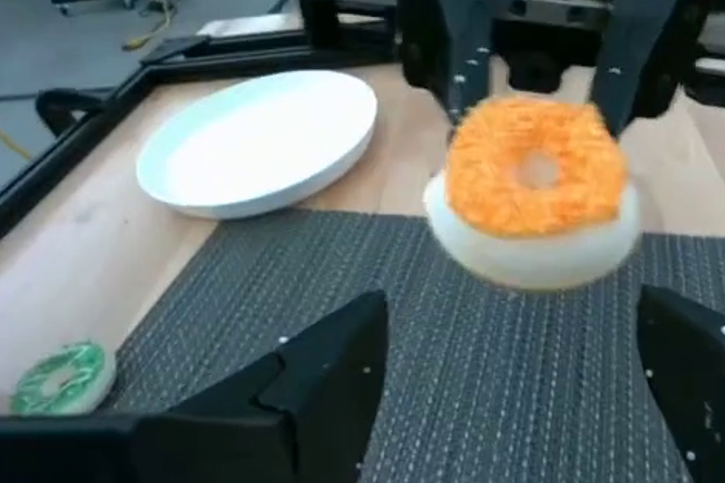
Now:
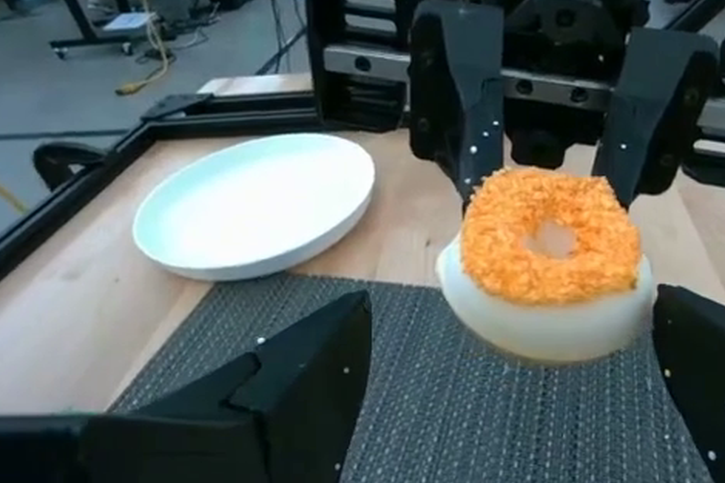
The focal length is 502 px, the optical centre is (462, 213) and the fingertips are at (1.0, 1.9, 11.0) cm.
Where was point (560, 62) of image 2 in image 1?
out of view
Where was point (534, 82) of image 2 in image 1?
[528, 2]
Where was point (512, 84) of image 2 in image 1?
[505, 4]
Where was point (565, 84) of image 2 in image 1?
[560, 3]
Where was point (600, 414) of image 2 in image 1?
[607, 335]
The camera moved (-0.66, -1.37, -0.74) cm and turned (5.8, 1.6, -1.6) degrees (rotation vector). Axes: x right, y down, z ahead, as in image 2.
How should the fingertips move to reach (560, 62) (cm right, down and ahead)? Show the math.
Match in image 1: out of view, so can't triangulate
Depth ≈ 18.2 cm
Right of the camera = (x - centre x) * depth / focal length = (560 - 462) * 18.2 / 502 = 3.6 cm
Down from the camera = (y - centre y) * depth / focal length = (62 - 213) * 18.2 / 502 = -5.5 cm
Offset = (right, down, depth) - fingertips = (3.6, -5.5, 18.2) - (1.0, 1.9, 11.0) = (2.6, -7.4, 7.2) cm
Would closing now pinch that exact spot? no
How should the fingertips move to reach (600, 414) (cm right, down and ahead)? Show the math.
Match in image 1: (607, 335)
Lens distortion: small
Without the rotation = (607, 335) rotated by (-5.8, -1.6, 1.6) degrees = (592, 393)
Parallax in y = 393 - 414 = -21 px
Pixels from centre = 393 - 213 = 180 px
Depth = (focal length * move down - pixels from centre * move ahead) / parallax = (502 * (-1.37) - 180 * (-0.74)) / (-21) = (-687.74 - (-133.2)) / (-21) = -554.54 / (-21) = 26.4 cm
Right of the camera = (x - centre x) * depth / focal length = (600 - 462) * 26.4 / 502 = 7.3 cm
Down from the camera = (y - centre y) * depth / focal length = (414 - 213) * 26.4 / 502 = 10.6 cm
Offset = (right, down, depth) - fingertips = (7.3, 10.6, 26.4) - (1.0, 1.9, 11.0) = (6.3, 8.7, 15.4) cm
Would closing now pinch that exact spot? no
